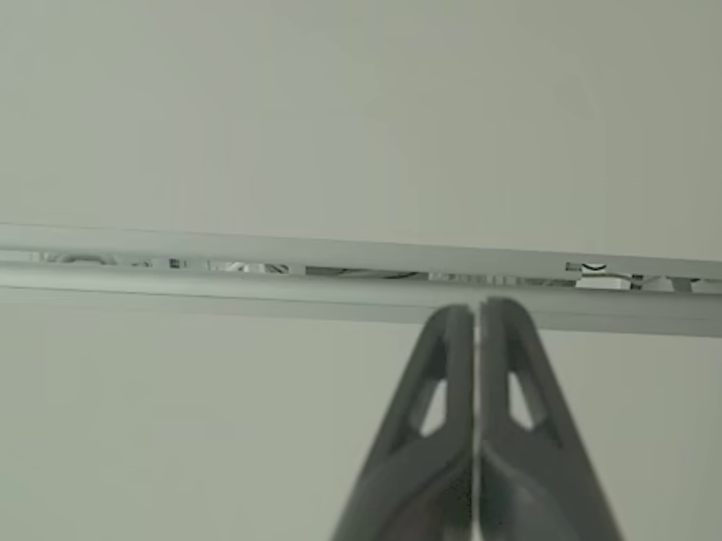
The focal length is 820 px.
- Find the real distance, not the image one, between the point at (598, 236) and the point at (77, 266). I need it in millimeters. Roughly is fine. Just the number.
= 469
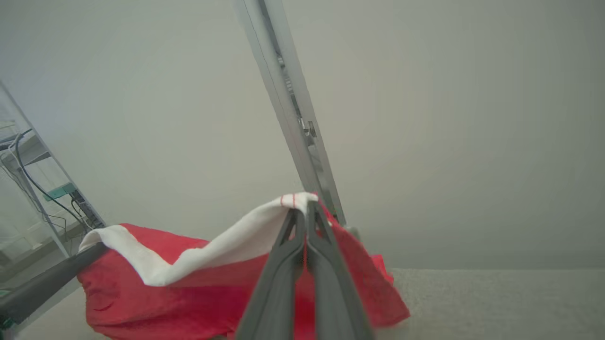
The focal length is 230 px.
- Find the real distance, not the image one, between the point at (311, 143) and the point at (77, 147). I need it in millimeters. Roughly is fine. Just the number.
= 870
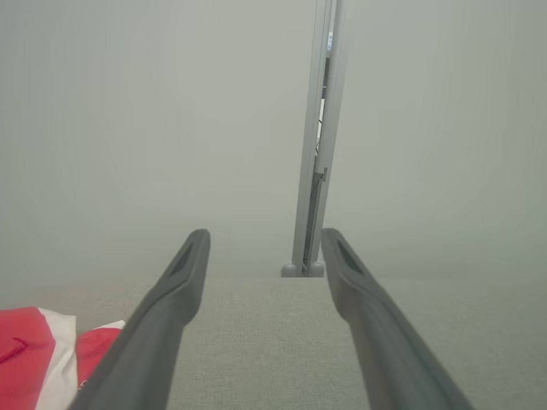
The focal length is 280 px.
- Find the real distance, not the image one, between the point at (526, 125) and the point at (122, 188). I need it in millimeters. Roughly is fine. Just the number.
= 979
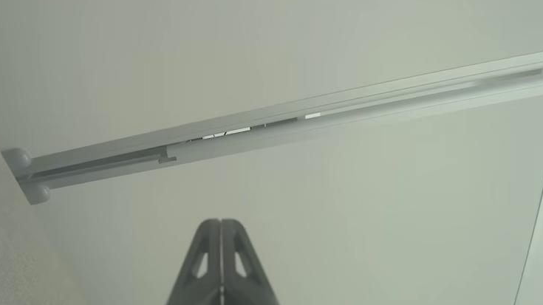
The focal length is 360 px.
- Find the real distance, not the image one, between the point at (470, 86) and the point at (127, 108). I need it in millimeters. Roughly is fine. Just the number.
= 622
